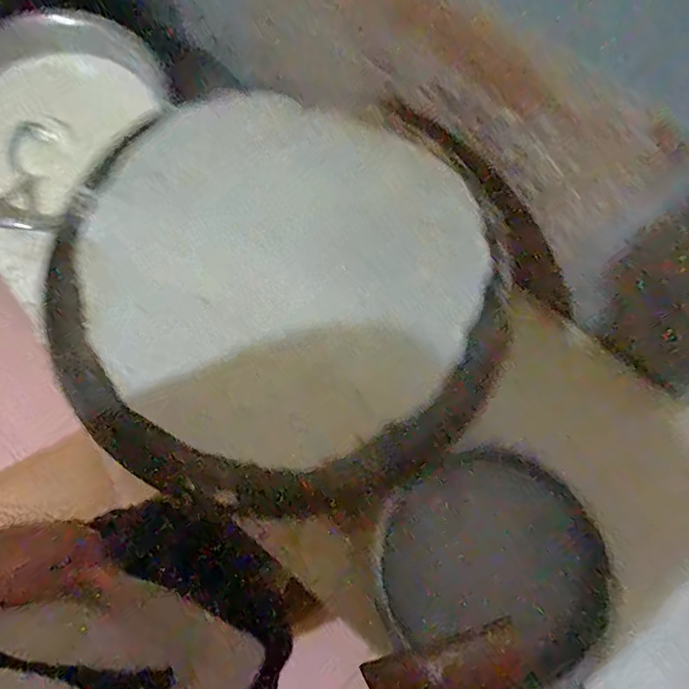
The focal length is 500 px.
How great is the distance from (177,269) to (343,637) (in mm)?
766

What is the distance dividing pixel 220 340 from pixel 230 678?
1.306 feet

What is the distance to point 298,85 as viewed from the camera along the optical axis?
58.5 centimetres

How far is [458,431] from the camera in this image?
569 millimetres

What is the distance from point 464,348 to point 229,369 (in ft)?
0.849

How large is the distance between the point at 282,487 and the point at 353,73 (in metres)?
0.489

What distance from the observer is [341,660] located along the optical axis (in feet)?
2.976

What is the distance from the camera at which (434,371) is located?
1.835 feet

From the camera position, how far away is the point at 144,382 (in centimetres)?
52.1

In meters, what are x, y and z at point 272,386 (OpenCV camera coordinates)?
(-0.081, 0.048, 0.545)

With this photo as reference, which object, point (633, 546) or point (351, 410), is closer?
point (351, 410)

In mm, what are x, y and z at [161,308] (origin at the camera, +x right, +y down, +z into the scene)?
(-200, -37, 533)

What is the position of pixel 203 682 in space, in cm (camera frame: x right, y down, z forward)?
(-16.5, 39.3, 56.4)

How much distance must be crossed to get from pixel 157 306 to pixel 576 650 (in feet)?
1.937

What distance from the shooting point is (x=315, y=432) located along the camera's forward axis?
21.60 inches

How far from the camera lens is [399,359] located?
558 mm

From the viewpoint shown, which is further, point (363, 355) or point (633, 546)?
point (633, 546)

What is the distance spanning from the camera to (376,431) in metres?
0.548

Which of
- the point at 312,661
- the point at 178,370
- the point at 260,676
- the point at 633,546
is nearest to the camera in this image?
the point at 178,370

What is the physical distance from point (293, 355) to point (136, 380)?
0.170 metres

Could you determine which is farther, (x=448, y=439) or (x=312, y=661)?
(x=312, y=661)

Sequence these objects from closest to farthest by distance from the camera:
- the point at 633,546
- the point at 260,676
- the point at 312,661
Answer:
the point at 260,676, the point at 633,546, the point at 312,661

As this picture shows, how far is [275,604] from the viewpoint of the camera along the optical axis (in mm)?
622
